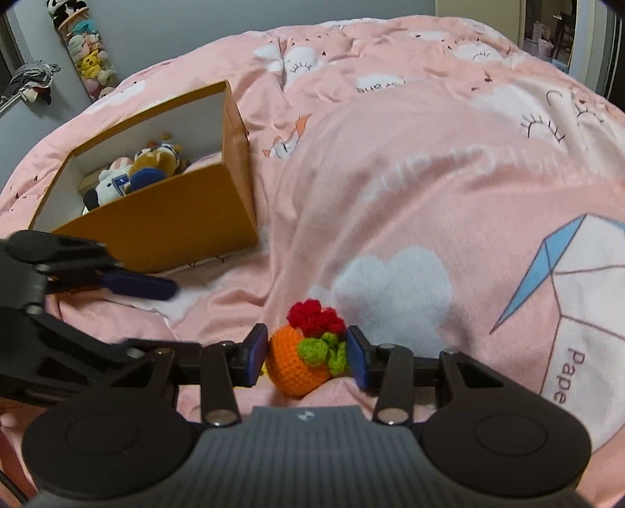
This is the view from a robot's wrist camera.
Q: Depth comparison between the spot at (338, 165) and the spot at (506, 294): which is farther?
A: Probably the spot at (338, 165).
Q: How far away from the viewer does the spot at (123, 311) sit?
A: The spot at (123, 311) sits about 28.9 cm away.
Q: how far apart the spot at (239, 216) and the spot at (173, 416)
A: Roughly 24.3 cm in a straight line.
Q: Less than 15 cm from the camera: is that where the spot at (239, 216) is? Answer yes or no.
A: no
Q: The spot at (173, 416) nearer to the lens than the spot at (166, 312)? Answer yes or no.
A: yes
